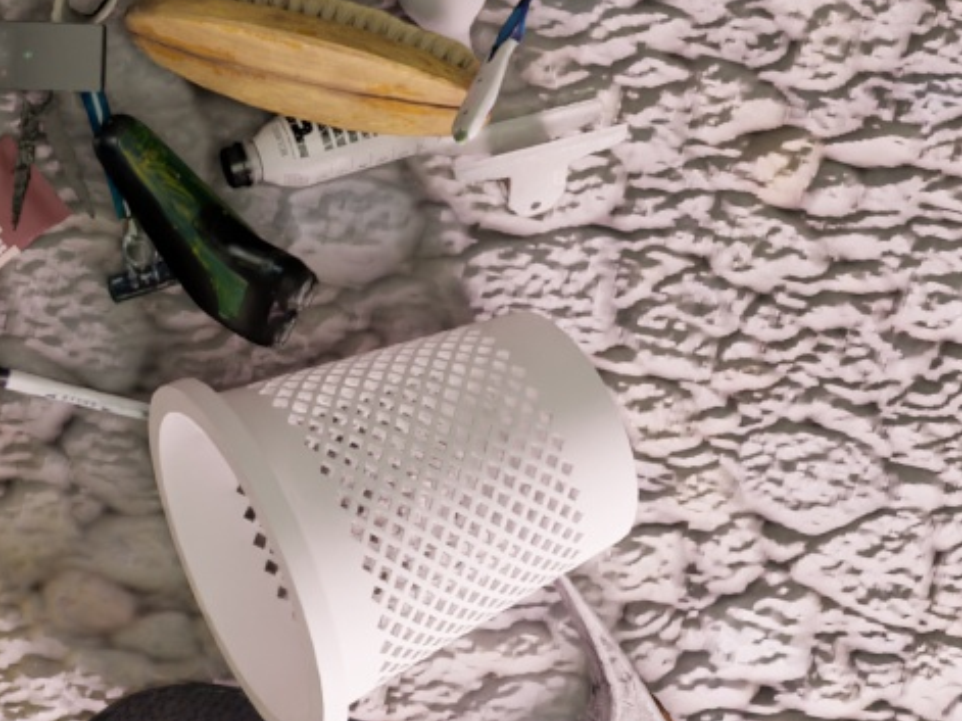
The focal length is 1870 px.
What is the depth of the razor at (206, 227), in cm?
97.9
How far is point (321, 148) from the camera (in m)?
0.982
